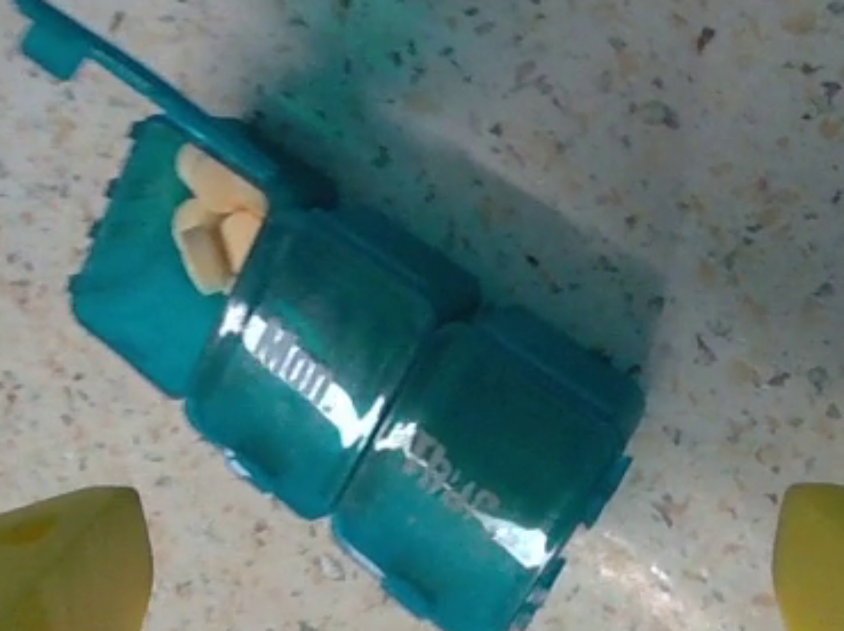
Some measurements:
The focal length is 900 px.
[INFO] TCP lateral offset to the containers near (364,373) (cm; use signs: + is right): -1.3
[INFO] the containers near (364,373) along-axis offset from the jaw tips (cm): 3.0
